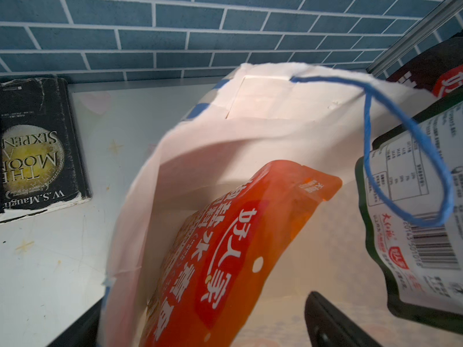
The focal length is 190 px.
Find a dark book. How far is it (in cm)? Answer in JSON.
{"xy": [42, 176], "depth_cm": 29.8}
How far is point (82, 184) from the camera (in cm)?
30.9
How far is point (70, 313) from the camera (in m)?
0.280
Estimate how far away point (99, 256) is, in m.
0.306
